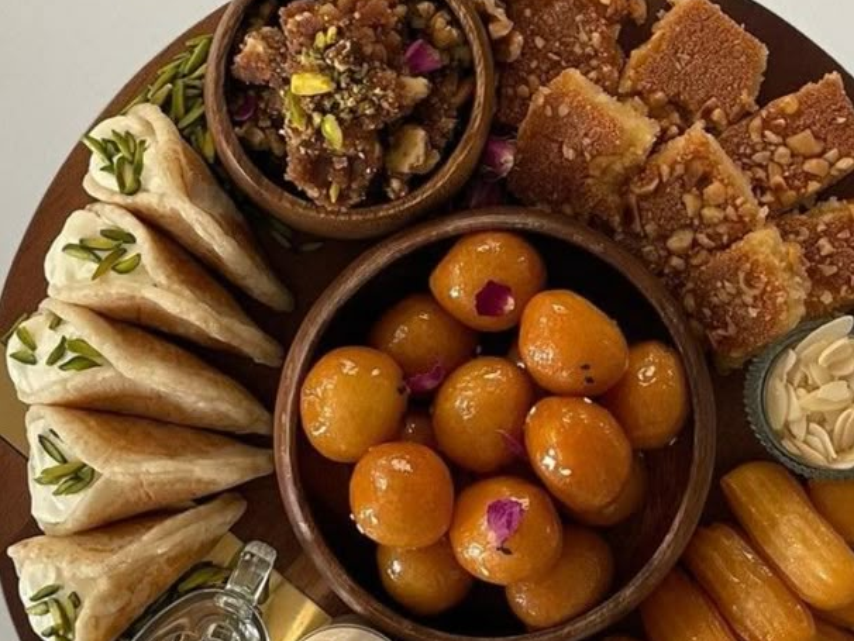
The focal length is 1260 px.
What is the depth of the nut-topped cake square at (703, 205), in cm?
55.3
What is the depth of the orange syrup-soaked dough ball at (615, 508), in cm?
54.0
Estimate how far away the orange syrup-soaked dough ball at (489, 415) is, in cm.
51.1
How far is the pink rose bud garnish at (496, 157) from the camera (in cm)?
55.3
